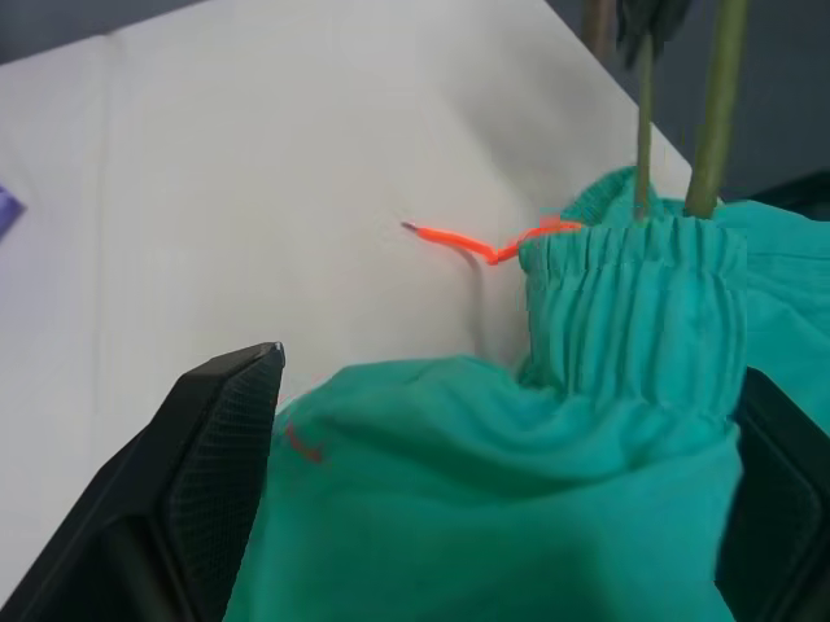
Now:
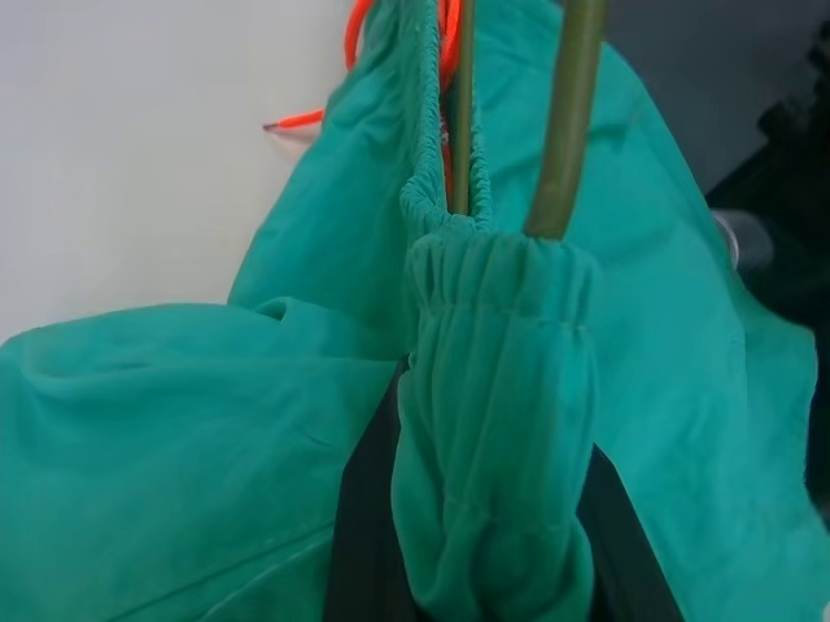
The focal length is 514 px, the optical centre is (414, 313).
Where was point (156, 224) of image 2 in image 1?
[350, 349]
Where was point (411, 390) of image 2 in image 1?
on the gripper
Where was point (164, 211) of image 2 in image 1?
[354, 336]
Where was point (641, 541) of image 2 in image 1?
on the gripper
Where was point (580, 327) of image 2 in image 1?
on the gripper
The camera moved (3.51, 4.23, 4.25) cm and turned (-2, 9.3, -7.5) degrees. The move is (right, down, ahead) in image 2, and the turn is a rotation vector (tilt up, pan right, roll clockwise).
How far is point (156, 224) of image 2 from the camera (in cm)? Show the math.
Same point in image 1: (350, 349)
Lens distortion: small
Without the rotation = (350, 349) rotated by (2, -9.3, 7.5) degrees = (260, 317)
Parallax in x = 260 - 156 = 104 px
Pixels from centre = 260 - 414 = -154 px
Depth = (focal length * move right - pixels from centre * move ahead) / parallax = (514 * 3.51 - (-154) * 4.25) / 104 = (1804.14 - (-654.5)) / 104 = 2458.64 / 104 = 23.6 cm
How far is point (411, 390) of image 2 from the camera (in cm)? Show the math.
Same point in image 1: it moves with the camera, so can't triangulate
Depth by eye: about 6.2 cm
